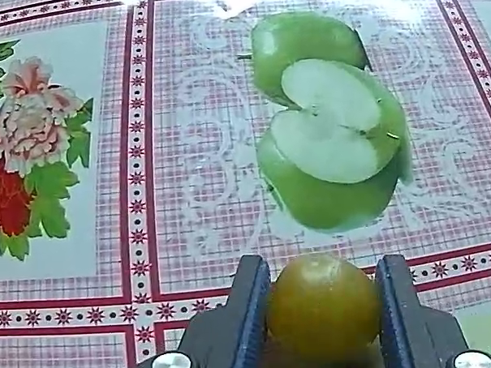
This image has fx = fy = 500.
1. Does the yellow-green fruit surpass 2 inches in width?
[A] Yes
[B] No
B
